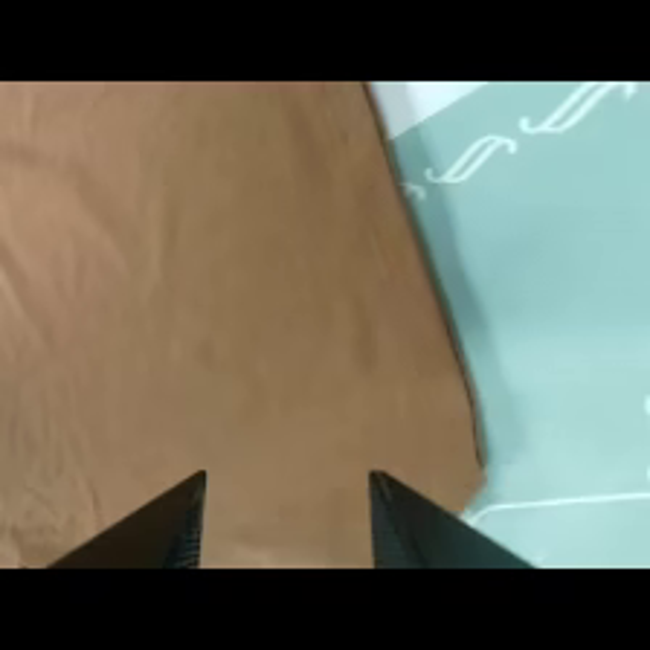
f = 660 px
Prompt: What's the z-distance of point 323,175 from the camera in mm? Roughly is fine. Leave out the unit.
Response: 248

Prompt: depth from camera for point 509,195
(Unit: mm) Roughly is fine. Leave out the unit.
Response: 209

Prompt: point 500,236 vs point 448,477, which is further away
Response: point 448,477

Prompt: camera to point 393,483 distance pls
(Unit: mm) Roughly is fine. Leave out the unit.
Response: 185

Prompt: camera to point 419,161 longer than camera to point 192,137? Reply YES or NO.
Response: NO

Prompt: How far off is point 419,161 from point 323,175 in mm? Roughly is fine. Leave out the unit.
Response: 38

Prompt: Not the pixel distance, the real one: how far is point 393,483 from point 192,137 in mm? Roughly is fine. Leave out the unit.
Response: 172

